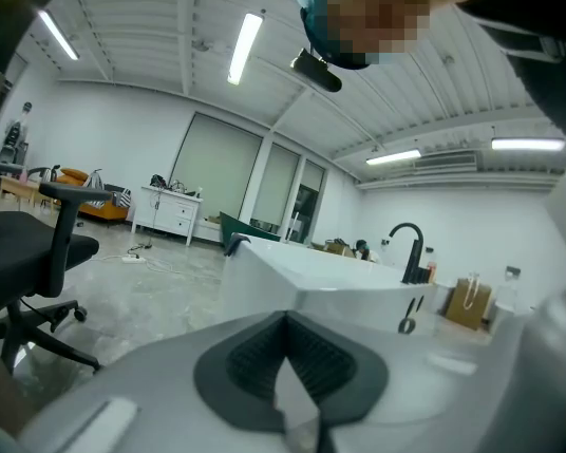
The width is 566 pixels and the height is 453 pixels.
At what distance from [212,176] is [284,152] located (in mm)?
1701

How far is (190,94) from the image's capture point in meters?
2.222

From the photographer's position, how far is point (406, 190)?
3296 mm

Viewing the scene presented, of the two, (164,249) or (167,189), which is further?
(167,189)

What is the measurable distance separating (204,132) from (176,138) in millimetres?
554

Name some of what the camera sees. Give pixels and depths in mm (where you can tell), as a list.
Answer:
- black faucet (414, 262): 532 mm
- bathtub (329, 279)

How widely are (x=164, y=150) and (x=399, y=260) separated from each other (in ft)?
17.747

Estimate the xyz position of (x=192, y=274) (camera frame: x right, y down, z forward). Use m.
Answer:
(-0.861, 0.451, 1.347)

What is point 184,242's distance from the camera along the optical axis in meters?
2.426

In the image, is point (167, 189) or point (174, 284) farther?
point (167, 189)

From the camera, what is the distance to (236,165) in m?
3.077

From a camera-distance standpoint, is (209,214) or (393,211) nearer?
(209,214)

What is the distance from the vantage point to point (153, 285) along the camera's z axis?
907 millimetres

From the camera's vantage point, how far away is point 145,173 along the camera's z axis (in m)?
2.314

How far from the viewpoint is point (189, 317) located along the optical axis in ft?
2.477

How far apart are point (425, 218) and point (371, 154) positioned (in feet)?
6.008

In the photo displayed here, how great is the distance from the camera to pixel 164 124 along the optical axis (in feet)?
7.636

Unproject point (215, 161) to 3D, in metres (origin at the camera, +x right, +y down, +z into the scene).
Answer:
(-1.332, -1.321, 2.905)
